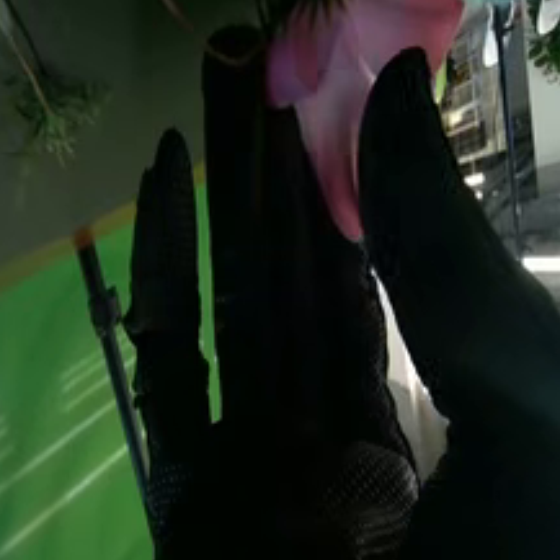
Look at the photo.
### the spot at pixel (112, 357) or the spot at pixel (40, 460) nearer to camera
the spot at pixel (112, 357)

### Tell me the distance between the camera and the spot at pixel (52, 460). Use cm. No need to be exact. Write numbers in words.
one hundred three centimetres

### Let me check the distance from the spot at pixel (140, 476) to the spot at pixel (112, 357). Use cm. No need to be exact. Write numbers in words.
ten centimetres

